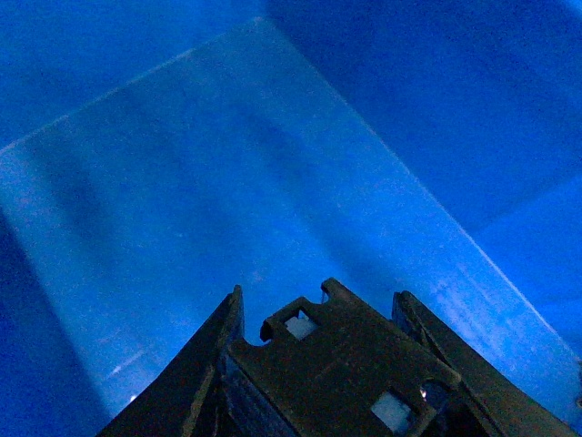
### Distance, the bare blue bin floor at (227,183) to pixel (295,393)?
229 millimetres

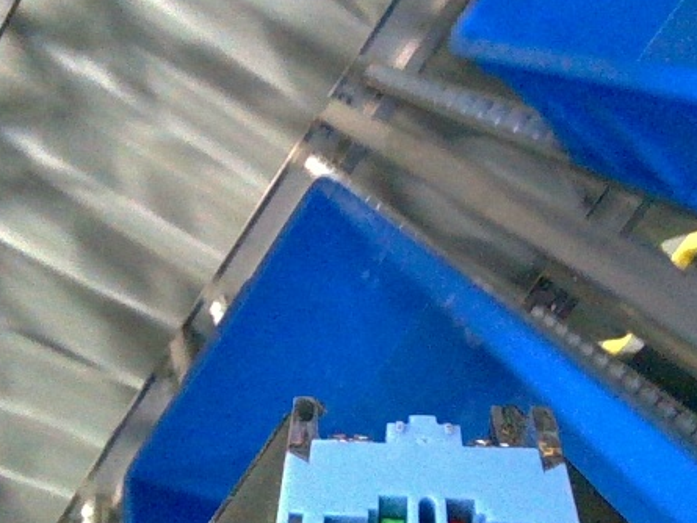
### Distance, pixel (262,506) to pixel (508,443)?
34 millimetres

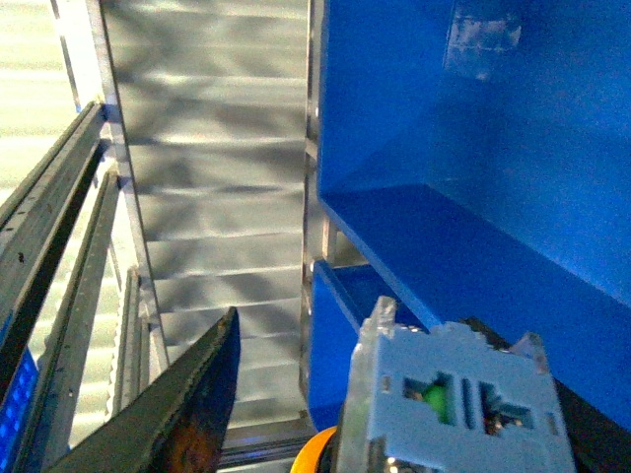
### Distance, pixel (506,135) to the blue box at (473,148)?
50 millimetres

